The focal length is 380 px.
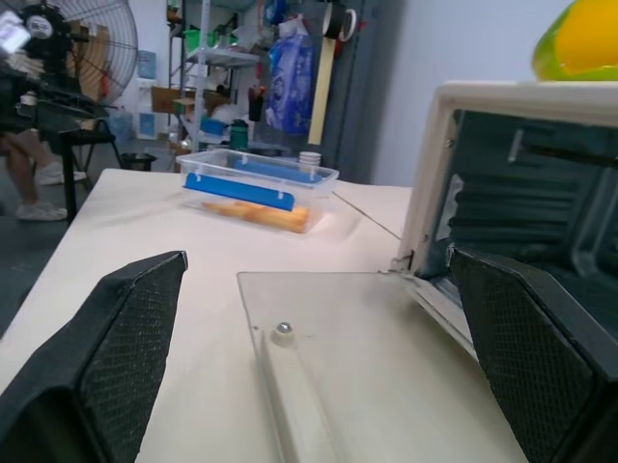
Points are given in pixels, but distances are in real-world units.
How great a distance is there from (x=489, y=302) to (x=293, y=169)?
52.3 cm

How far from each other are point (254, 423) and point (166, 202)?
1.420 feet

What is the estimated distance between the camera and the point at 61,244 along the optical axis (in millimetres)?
372

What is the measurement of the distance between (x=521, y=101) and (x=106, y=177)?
630 mm

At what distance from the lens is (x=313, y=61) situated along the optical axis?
109.9 cm

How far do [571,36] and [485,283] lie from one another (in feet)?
0.728

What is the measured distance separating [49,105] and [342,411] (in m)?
0.372

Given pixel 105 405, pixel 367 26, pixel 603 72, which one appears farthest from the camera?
pixel 367 26

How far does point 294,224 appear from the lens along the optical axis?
0.508 meters

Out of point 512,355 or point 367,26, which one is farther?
point 367,26

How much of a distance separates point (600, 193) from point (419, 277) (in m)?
0.193

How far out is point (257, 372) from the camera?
0.243 m

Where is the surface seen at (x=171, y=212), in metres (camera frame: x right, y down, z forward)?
(-0.185, -0.025, 0.531)

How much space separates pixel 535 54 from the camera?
0.232m

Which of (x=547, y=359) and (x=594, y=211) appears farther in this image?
(x=594, y=211)

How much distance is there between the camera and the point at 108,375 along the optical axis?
6.1 centimetres

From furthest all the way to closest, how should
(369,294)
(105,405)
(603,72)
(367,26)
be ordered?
(367,26) > (369,294) > (603,72) > (105,405)

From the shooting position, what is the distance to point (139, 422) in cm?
7.1

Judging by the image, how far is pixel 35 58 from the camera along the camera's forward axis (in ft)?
1.175

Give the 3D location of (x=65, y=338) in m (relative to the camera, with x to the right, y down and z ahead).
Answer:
(-0.038, 0.017, 0.061)

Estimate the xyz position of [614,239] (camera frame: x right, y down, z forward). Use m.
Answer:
(0.293, 0.009, 0.354)

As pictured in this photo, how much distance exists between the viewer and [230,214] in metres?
0.533

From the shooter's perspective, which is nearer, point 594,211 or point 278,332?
point 278,332
